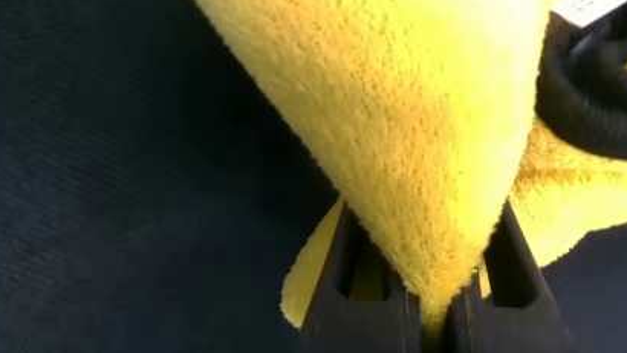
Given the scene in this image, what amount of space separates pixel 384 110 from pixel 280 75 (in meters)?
0.019

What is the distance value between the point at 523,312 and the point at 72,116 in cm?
10.5

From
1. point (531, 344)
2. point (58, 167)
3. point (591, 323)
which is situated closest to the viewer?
point (531, 344)

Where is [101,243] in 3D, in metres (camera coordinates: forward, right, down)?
(0.123, -0.050, 0.016)

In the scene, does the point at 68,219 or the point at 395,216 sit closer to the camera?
the point at 395,216

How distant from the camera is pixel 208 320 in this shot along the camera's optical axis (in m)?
0.135

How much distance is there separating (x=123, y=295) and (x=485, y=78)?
100mm

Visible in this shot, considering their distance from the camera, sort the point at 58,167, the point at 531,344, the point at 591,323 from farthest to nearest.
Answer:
the point at 591,323 > the point at 58,167 > the point at 531,344

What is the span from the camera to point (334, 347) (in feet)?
0.252

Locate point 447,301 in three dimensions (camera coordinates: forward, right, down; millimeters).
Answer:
(86, 24, 23)

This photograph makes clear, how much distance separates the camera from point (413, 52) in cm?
8.0

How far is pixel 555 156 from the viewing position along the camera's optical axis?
127 millimetres

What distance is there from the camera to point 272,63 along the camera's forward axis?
0.086 metres

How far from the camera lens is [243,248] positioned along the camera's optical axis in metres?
0.137

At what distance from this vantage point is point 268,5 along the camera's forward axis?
84 mm

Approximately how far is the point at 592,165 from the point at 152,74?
11.7cm

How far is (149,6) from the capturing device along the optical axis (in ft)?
0.401

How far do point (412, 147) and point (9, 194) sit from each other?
90 mm

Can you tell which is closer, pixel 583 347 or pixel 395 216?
pixel 395 216

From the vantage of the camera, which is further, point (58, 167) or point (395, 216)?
point (58, 167)

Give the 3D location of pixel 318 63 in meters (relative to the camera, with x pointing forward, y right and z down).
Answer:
(0.083, 0.001, -0.019)

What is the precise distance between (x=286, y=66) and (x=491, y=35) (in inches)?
1.38

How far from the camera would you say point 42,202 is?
0.386 feet
